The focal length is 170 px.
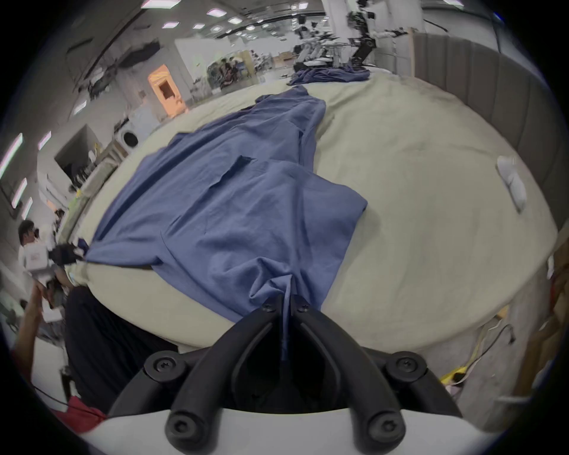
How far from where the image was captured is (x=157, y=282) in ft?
0.502

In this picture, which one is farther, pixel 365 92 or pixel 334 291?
pixel 365 92

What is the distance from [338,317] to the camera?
4.20 inches

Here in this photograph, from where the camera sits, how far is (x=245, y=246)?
142 millimetres

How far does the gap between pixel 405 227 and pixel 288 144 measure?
0.174 m

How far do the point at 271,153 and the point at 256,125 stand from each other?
0.101 meters

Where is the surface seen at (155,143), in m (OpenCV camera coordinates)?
(-0.595, -0.391, 0.564)

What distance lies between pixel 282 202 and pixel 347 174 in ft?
0.282

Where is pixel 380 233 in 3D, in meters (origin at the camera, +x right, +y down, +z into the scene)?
(0.084, 0.005, 0.133)

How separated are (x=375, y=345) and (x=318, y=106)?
37.5 centimetres

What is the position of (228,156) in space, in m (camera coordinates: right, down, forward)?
(-0.085, -0.108, 0.232)

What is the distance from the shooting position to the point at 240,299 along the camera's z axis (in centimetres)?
12.0

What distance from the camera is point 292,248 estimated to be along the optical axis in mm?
130

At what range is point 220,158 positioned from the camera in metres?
0.236

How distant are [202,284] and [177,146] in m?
0.377

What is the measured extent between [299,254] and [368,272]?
5.7cm

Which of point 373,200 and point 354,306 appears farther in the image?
point 373,200

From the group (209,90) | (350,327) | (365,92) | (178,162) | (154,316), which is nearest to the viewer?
(350,327)

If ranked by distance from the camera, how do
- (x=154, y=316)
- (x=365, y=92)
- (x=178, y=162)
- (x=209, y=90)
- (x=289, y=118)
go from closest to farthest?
(x=154, y=316)
(x=289, y=118)
(x=178, y=162)
(x=365, y=92)
(x=209, y=90)

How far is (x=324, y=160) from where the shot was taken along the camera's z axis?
19.8 centimetres

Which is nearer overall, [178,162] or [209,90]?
[178,162]

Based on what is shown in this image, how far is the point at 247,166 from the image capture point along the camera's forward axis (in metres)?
0.206

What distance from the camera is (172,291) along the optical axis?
144mm
